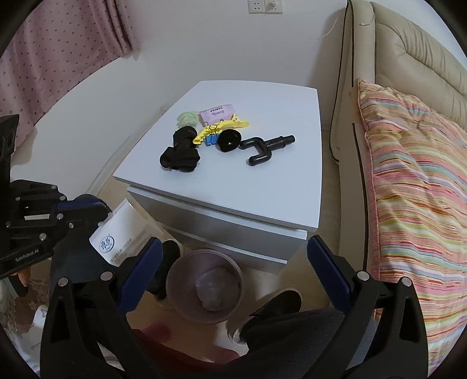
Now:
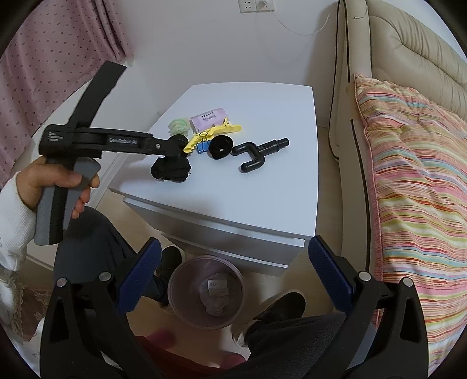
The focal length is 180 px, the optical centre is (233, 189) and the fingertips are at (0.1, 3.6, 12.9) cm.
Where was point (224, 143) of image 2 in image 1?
[233, 137]
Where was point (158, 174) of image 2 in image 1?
[167, 163]
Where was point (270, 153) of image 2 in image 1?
[276, 148]
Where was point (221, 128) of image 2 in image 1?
[229, 123]
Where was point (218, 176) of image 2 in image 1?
[226, 168]
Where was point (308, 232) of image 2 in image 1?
[311, 223]
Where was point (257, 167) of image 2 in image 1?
[264, 161]
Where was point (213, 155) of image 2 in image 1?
[221, 148]
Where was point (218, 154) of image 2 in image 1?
[226, 147]
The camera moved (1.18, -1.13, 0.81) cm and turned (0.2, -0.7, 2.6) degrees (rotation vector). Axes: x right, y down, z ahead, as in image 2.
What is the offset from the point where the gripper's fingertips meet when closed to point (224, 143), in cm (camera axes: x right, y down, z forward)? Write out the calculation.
Match in image 1: (233, 137)
Lens distortion: small
Without the rotation = (233, 137) rotated by (-0.2, 0.7, -2.6) degrees = (233, 138)
Disparity in x = 233 - 224 = 9 px, too small to triangulate
Depth ≈ 26.1 cm
Right of the camera = (x - centre x) × depth / focal length = (224 - 233) × 26.1 / 180 = -1.3 cm
Down from the camera = (y - centre y) × depth / focal length = (143 - 189) × 26.1 / 180 = -6.7 cm
Offset = (right, down, depth) - fingertips = (-1.3, -6.7, 26.1) - (0.1, 3.6, 12.9) = (-1.4, -10.3, 13.2) cm
If I closed now, would that point be between the fingertips? no
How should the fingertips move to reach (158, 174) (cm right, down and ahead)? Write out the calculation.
Match in image 1: (167, 163)
Lens distortion: too large to triangulate
Depth ≈ 24.1 cm
Right of the camera ≈ -10.7 cm
Down from the camera ≈ -2.1 cm
Offset = (right, down, depth) - fingertips = (-10.7, -2.1, 24.1) - (0.1, 3.6, 12.9) = (-10.8, -5.7, 11.2) cm
If I closed now, would that point be between the fingertips? no
